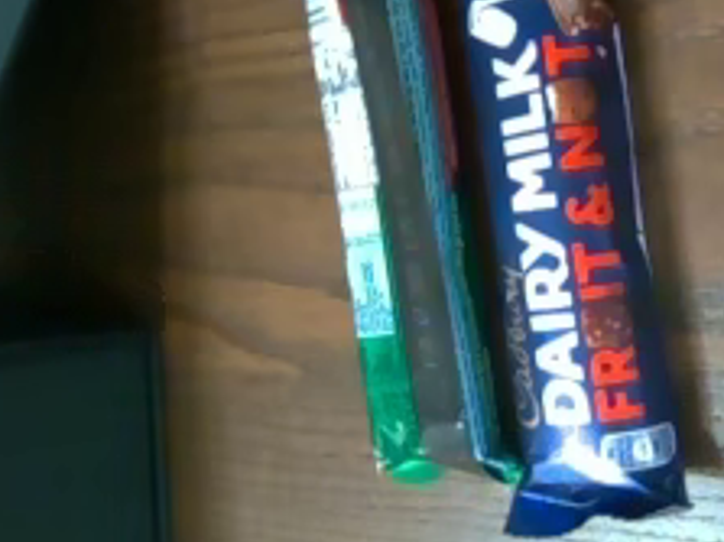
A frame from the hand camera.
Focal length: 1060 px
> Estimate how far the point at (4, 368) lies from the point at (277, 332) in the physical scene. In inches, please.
2.8 inches
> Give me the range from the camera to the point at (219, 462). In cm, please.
30.2 centimeters
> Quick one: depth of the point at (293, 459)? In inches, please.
11.1 inches
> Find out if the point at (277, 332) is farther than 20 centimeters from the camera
yep
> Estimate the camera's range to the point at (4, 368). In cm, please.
27.7 centimeters
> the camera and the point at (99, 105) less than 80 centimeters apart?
yep
